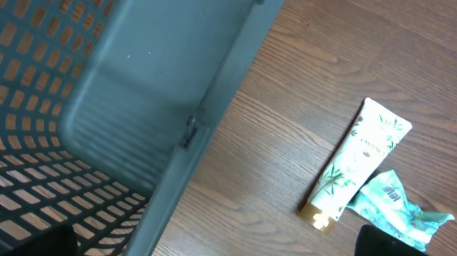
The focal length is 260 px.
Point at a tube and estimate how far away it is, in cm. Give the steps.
Position in the image: (379, 129)
Opposite edges: (317, 229), (389, 111)
Size in pixels = √((389 − 317)² + (229 − 111)²) = 138 px
True size ≈ 21.2 cm
Depth = focal length × true size ÷ size in pixels = 260 × 21.2 ÷ 138 = 39.9 cm
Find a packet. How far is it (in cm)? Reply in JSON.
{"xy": [381, 205], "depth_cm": 37.8}
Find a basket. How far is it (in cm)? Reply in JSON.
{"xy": [98, 80], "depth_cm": 46.3}
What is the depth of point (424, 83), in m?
0.402
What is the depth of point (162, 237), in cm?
44.4
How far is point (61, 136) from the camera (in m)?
0.456
